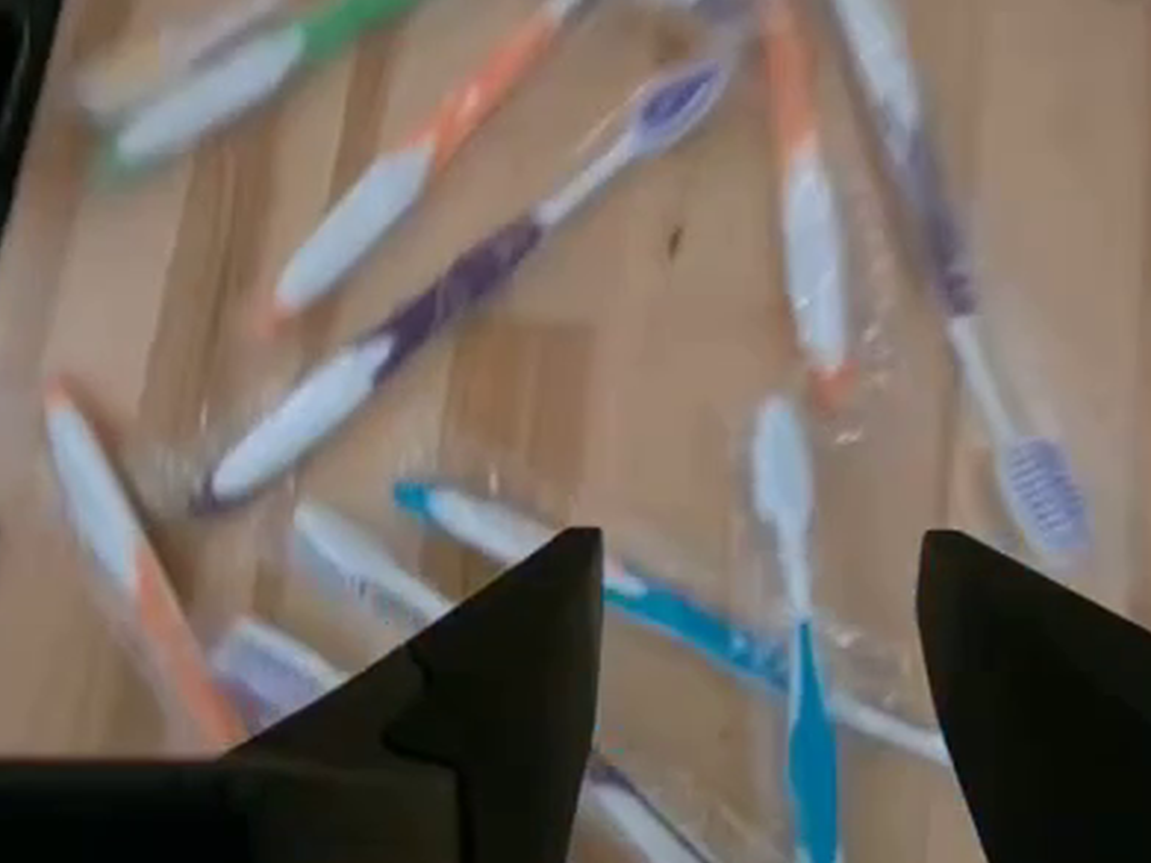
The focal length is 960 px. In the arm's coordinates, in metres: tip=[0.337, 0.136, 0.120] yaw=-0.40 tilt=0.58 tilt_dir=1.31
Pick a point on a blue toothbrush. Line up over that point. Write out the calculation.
Blue toothbrush: at (805, 687)
Where the gripper would land: (765, 592)
Error right in the picture: about 0.009 m
Error up in the picture: about -0.022 m
Picture right, in the arm's axes = (cos(yaw), sin(yaw)) = (cos(-0.40), sin(-0.40)) = (0.921, -0.389)
Picture up, in the arm's axes = (-sin(yaw), cos(yaw)) = (0.389, 0.921)
Move = error right * picture right + error up * picture up = 0.009 * (0.921, -0.389) + (-0.022) * (0.389, 0.921) = (0.000, -0.024) m
Target = tip + move = (0.337, 0.136) + (0.000, -0.024) = (0.337, 0.112) m
Length of the move = sqrt(0.000^2 + (-0.024)^2) = 0.024 m
Lined up to begin with (within 0.02 m)? 0.024 >= 0.02, so no
